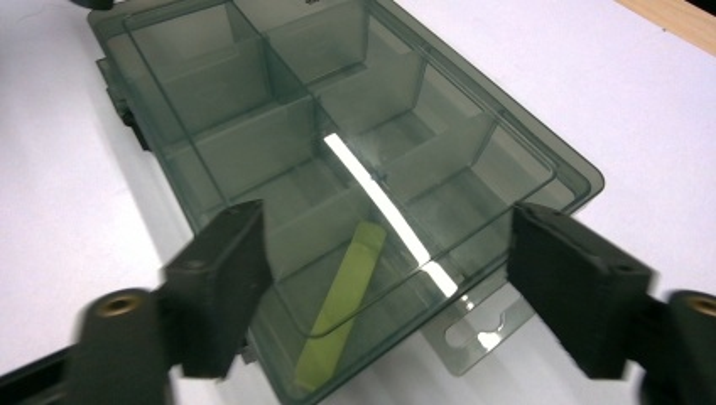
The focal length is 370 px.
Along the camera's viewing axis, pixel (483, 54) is two hundred forty-two millimetres out.
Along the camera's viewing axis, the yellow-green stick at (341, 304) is one hundred forty millimetres out.
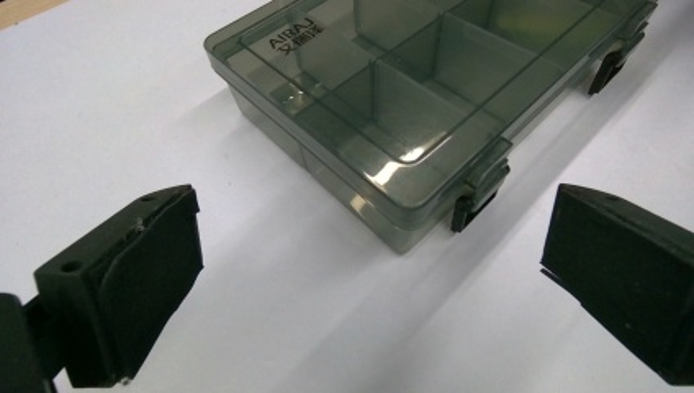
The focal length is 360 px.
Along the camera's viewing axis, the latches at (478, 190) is one hundred thirty-four millimetres out.
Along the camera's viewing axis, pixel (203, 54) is two hundred thirty-eight millimetres out.
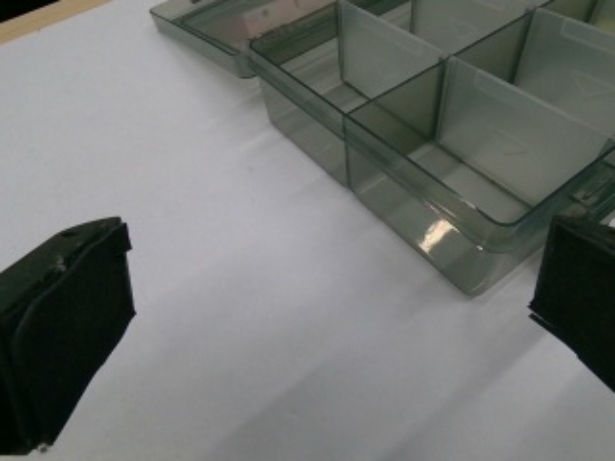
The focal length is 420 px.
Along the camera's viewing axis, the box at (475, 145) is one hundred sixty-five millimetres out.
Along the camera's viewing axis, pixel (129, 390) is one hundred thirty-five millimetres out.
